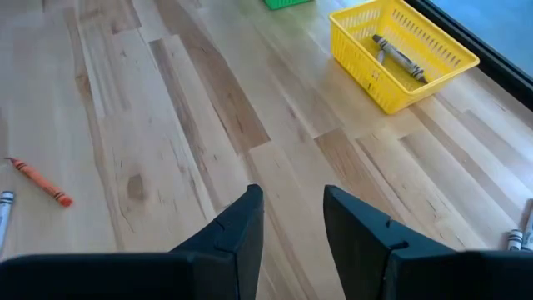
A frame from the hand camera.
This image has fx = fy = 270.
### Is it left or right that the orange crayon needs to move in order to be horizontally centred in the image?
Right.

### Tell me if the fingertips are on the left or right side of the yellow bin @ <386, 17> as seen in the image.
Left.

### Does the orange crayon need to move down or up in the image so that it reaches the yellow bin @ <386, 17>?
Up.

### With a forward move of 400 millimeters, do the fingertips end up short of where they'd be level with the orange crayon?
No.

